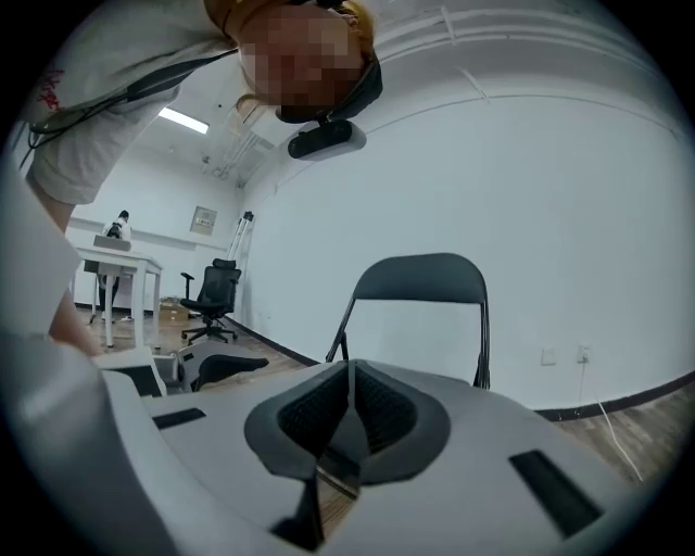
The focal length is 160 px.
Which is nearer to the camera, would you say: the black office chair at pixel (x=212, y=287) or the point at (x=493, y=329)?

The point at (x=493, y=329)

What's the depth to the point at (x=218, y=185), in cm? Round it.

Approx. 263 cm

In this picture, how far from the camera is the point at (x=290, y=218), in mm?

Approx. 1641 mm

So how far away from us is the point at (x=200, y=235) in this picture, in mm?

Approx. 2432 mm

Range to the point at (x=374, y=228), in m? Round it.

Approx. 1.05 m

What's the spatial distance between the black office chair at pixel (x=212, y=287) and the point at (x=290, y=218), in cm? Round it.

Approx. 130 cm

